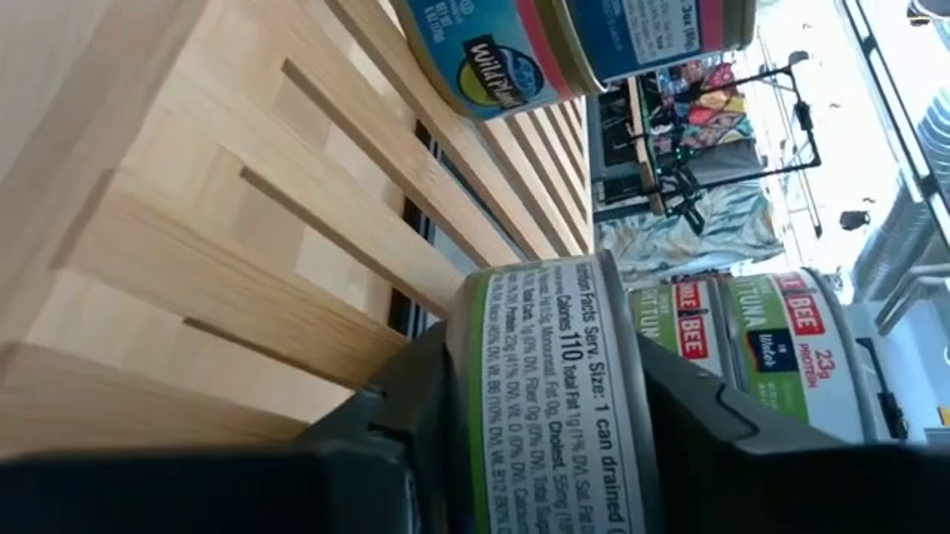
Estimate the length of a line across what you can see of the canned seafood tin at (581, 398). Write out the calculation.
True size ≈ 2.7 cm
Edge pixels: (468, 414), (645, 390)
Size in pixels = √((645 - 468)² + (414 - 390)²) = 179 px
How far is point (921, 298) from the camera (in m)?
3.577
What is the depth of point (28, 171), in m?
0.192
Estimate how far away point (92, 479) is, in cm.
3.7
